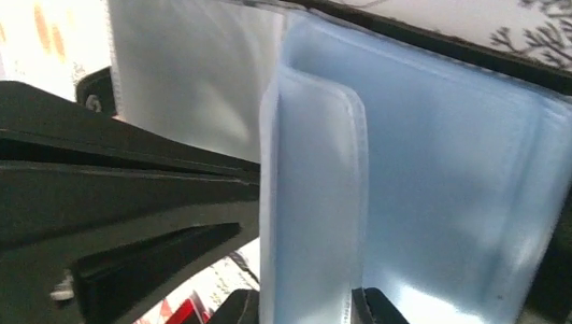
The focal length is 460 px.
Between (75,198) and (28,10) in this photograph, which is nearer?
(75,198)

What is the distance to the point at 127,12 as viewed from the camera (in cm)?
15.0

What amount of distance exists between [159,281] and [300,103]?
0.066 meters

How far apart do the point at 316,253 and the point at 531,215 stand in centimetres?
5.2

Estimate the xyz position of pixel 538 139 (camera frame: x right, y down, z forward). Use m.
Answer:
(0.043, -0.004, 0.076)

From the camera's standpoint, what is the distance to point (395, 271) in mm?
109

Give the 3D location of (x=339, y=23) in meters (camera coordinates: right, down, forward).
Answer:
(0.013, -0.033, 0.109)

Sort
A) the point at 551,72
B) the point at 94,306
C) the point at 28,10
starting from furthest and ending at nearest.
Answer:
the point at 28,10 → the point at 94,306 → the point at 551,72

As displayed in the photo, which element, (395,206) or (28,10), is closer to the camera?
(395,206)

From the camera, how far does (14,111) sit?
10.7cm

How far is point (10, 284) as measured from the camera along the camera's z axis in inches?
3.63

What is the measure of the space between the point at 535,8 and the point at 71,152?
9.9 cm

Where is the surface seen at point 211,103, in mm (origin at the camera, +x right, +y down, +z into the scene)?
(-24, -19, 148)

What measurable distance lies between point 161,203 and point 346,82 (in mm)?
52

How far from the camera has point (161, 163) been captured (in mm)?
117

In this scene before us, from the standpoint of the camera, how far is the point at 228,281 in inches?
7.92

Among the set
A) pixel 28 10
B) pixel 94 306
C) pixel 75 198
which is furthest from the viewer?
pixel 28 10

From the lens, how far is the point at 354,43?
0.338 ft

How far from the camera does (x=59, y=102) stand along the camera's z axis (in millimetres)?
114

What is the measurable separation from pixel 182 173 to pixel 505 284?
0.257 ft

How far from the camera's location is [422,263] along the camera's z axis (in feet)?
0.334
